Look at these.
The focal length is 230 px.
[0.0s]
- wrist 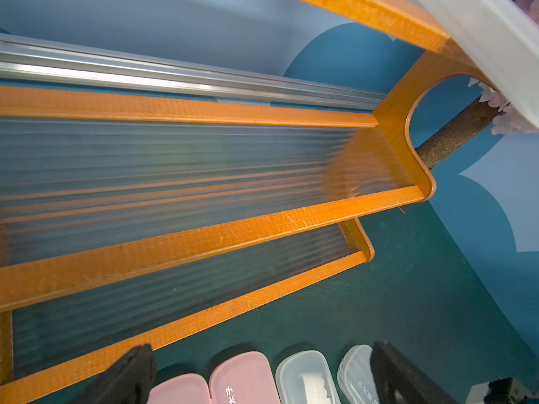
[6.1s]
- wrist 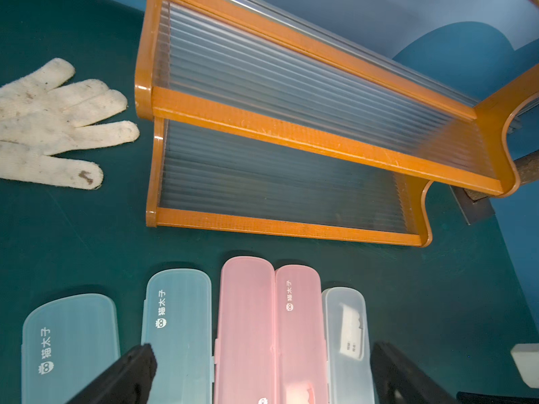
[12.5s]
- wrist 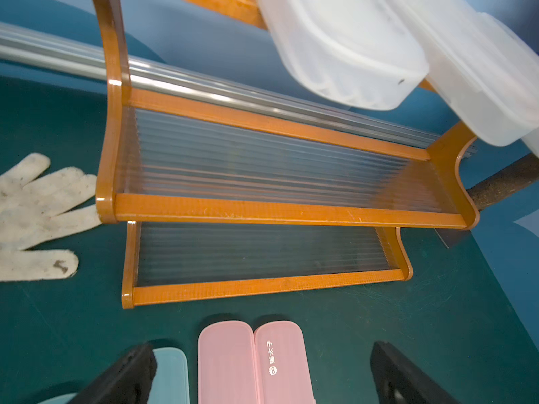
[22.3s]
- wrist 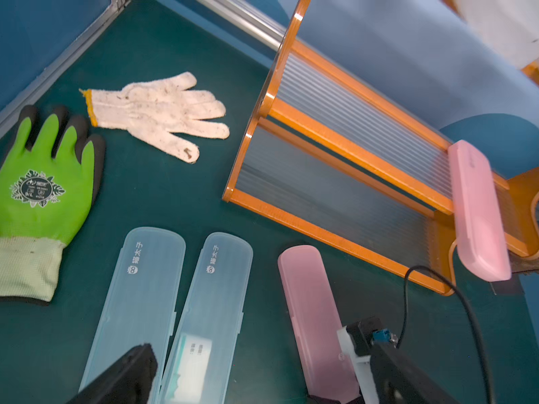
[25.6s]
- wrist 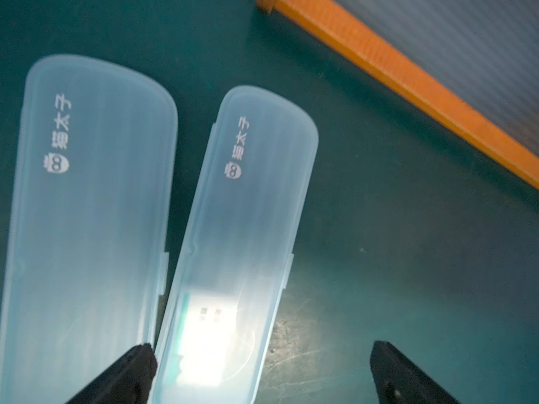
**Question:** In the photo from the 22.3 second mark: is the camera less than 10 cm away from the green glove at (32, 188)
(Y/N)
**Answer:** N

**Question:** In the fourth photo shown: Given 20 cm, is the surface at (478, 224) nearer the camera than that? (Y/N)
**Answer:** N

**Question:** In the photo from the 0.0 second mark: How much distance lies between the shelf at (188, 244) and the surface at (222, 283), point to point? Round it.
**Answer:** 16 cm

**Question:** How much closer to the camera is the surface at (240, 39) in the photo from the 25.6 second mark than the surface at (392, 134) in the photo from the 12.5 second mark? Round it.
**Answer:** 39 cm

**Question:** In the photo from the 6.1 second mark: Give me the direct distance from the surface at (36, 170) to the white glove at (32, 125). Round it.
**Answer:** 5 cm

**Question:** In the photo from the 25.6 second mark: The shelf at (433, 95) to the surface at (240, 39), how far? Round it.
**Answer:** 16 cm

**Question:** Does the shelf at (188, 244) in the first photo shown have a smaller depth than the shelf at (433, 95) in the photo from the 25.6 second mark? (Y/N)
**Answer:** Y

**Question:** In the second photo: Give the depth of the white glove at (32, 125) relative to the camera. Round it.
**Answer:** 26 cm

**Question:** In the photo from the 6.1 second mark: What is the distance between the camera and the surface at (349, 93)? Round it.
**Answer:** 28 cm

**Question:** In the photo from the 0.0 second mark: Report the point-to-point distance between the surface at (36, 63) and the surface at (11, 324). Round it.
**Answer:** 26 cm

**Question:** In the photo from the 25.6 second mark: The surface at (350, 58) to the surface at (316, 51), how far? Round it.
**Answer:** 3 cm

